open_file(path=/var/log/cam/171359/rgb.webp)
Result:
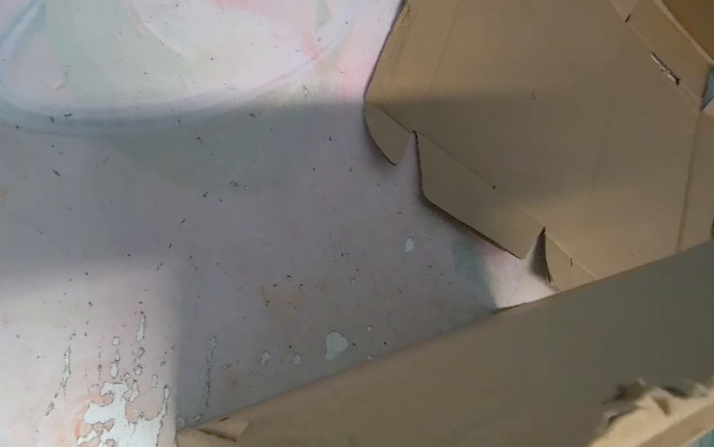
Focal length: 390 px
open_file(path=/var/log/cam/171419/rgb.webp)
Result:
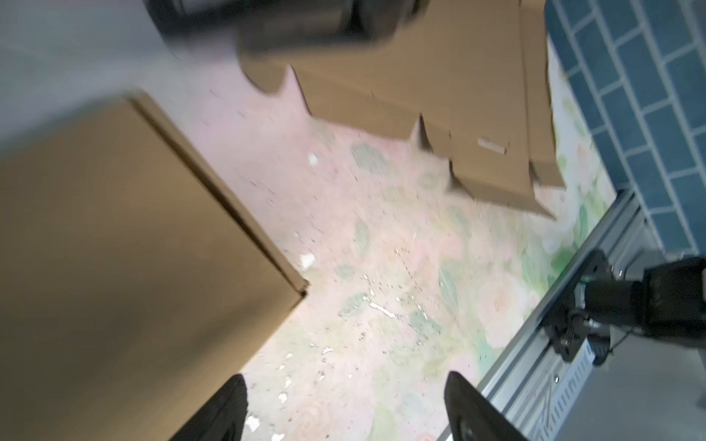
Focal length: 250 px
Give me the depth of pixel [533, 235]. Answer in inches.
14.6 in
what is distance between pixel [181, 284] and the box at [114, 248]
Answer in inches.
1.5 in
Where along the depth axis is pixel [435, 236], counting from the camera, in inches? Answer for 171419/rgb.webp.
11.7 in
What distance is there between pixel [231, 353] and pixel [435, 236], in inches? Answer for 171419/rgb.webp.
9.5 in
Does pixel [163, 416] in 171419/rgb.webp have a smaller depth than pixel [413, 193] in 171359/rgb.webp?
yes
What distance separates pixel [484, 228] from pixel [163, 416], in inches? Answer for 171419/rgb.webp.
14.3 in
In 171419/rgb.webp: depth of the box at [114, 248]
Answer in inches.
5.4 in
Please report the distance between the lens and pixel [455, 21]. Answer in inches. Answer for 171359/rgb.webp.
15.8 in
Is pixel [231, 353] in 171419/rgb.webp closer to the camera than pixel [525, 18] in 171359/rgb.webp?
yes
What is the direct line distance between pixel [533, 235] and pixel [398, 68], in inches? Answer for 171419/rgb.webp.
11.7 in
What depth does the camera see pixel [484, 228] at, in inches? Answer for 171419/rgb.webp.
13.0 in
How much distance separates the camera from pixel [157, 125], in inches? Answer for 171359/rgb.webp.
9.4 in
